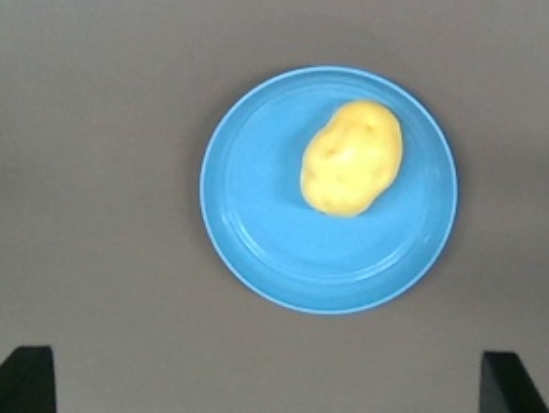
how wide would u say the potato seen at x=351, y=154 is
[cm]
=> 6.4 centimetres
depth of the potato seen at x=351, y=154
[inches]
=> 20.6 inches
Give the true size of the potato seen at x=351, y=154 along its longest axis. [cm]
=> 9.1 centimetres
